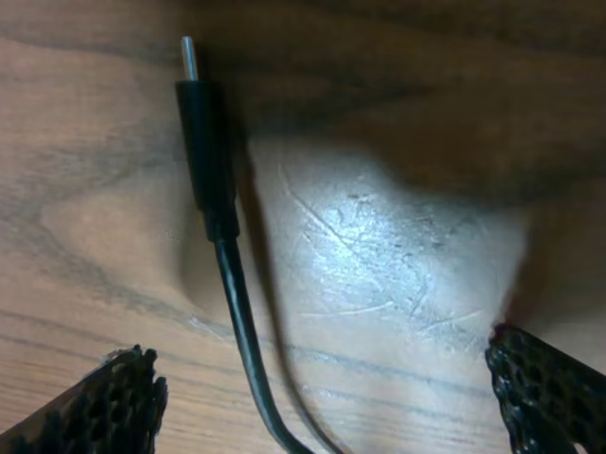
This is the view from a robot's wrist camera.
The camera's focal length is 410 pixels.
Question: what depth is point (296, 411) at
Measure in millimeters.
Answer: 127 millimeters.

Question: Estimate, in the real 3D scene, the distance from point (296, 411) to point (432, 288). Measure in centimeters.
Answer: 6.5 centimeters.

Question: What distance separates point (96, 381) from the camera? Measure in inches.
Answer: 3.0 inches.

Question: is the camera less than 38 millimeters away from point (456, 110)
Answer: No.

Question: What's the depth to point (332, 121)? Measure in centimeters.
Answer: 7.6 centimeters.

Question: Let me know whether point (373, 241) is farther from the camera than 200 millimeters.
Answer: No.

